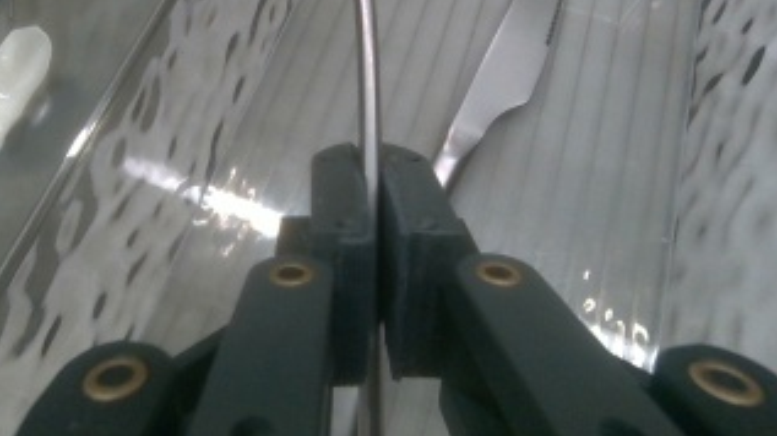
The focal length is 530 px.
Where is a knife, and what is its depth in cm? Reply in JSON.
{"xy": [503, 82], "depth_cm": 19.5}
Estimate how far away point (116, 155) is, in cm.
12.1
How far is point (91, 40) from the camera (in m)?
0.163
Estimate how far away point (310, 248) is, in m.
0.078
